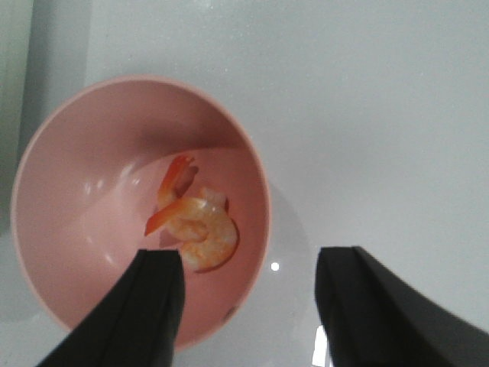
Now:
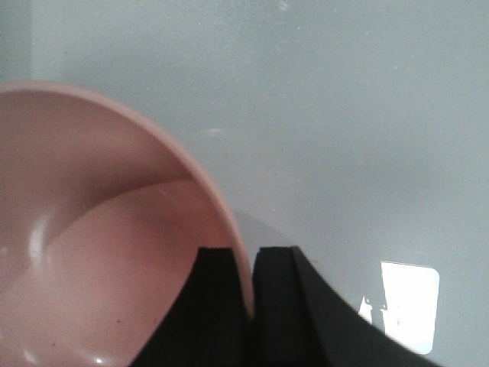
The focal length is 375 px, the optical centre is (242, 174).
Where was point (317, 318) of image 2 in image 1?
on the gripper
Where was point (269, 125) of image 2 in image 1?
[283, 176]
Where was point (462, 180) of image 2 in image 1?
[433, 236]
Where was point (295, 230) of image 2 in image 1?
[297, 264]
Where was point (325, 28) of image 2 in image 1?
[334, 104]
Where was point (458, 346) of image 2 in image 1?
out of view
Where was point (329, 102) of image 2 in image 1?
[333, 163]
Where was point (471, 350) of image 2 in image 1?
out of view
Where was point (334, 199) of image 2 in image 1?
[331, 242]
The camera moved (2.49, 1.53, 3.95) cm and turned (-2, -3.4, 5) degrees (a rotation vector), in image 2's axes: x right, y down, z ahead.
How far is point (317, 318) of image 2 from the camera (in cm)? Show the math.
In image 1: it moves with the camera, so can't triangulate
Depth: about 7.7 cm
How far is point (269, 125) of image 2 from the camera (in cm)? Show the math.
In image 1: (283, 176)
Lens distortion: small
Corrected for the turn = (283, 176) rotated by (2, 3.4, -5) degrees = (305, 158)
Shift in x = 305 - 269 = 36 px
Pixels from centre = 305 - 242 = 63 px
Depth = (focal length * move right - pixels from centre * move ahead) / shift = (375 * 2.49 - 63 * 3.95) / 36 = (933.75 - 248.85) / 36 = 684.9 / 36 = 19.0 cm
